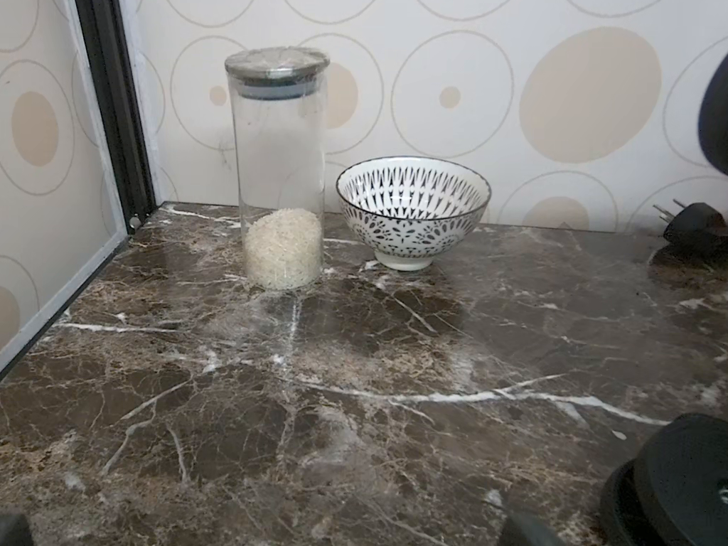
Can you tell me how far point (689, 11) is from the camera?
42.6 centimetres

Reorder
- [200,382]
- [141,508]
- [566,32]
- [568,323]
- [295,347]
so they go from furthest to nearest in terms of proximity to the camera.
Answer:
[566,32] → [568,323] → [295,347] → [200,382] → [141,508]

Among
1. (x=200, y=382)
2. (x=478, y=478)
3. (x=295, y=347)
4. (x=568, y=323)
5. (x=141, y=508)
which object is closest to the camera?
(x=141, y=508)

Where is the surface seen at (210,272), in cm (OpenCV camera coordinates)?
(-12.7, 0.0, 37.7)

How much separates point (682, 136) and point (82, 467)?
521 mm

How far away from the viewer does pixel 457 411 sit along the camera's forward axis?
0.933 ft

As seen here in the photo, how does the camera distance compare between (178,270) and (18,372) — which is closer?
(18,372)

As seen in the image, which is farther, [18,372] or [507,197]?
[507,197]

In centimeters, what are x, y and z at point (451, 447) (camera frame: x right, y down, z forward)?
(4.2, 8.5, 26.4)

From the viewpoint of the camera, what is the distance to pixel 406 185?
434mm

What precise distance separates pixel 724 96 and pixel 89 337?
0.34 m

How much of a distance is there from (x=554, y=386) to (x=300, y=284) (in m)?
0.18

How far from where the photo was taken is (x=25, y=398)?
0.26 m

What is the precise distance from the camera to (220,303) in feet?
1.13

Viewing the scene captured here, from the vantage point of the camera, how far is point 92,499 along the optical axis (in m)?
0.21

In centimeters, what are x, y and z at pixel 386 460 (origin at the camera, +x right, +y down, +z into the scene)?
(0.9, 9.0, 25.2)

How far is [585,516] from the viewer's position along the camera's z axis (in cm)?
24.3

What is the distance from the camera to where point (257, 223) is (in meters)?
0.35

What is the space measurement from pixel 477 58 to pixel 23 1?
384 mm

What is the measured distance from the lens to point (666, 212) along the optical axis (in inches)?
17.87

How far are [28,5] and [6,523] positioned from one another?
0.42 meters

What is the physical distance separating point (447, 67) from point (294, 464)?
13.80 inches

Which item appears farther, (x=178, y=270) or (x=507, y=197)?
(x=507, y=197)
